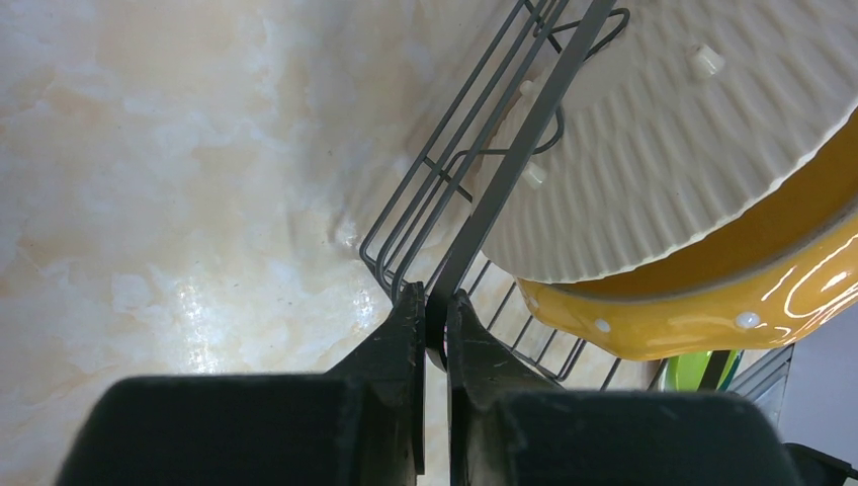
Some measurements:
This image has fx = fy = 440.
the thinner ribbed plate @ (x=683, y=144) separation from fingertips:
3.7 inches.
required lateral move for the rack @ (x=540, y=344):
Right.
